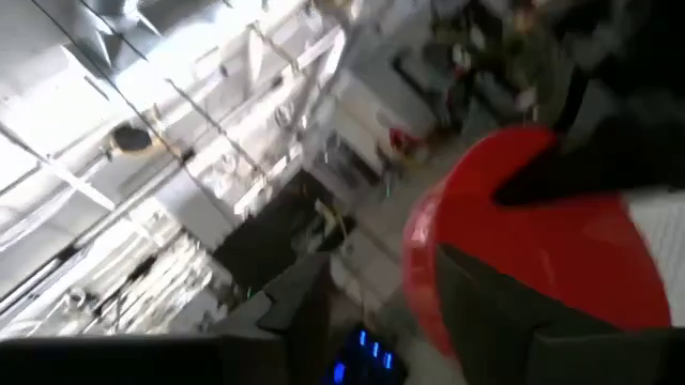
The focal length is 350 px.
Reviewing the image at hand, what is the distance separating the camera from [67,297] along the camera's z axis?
3378 millimetres

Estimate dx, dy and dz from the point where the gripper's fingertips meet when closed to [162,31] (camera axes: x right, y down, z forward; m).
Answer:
(-1.280, -1.164, 2.271)

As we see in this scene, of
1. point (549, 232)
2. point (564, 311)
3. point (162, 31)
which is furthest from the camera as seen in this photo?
point (162, 31)

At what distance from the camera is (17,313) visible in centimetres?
305.0

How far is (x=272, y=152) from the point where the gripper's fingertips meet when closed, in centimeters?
395.4

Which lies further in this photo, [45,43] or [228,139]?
[228,139]

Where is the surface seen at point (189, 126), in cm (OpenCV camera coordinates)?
(-157.4, -70.7, 349.9)

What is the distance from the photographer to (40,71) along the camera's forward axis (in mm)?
2180

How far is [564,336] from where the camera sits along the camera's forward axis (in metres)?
0.054

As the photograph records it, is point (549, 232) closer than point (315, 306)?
No

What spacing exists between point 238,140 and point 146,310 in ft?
6.694

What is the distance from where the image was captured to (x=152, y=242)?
3677 millimetres

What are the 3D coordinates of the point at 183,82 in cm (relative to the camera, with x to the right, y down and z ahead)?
(-145.1, -102.0, 309.2)

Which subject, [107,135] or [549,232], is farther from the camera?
[107,135]

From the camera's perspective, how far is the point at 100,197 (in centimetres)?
331.1

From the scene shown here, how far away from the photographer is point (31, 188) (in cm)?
272.1

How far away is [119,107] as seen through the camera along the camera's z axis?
2788mm

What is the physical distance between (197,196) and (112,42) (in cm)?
177.7

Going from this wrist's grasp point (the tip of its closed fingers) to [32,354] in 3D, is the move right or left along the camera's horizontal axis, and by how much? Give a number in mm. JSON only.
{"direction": "left", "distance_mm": 43}

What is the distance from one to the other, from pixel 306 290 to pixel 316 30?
3.947 meters

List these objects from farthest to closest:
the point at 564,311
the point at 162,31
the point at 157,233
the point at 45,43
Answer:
the point at 157,233 → the point at 162,31 → the point at 45,43 → the point at 564,311

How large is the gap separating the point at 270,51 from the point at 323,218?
1.971 m

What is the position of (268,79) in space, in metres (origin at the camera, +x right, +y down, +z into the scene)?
(-0.832, -1.261, 3.733)

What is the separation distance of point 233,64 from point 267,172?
1.189m

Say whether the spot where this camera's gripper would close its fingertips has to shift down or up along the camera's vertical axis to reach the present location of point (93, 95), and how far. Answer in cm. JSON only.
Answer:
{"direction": "up", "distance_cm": 77.6}

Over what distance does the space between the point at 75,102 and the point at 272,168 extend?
1883 mm

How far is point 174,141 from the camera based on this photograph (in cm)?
348.8
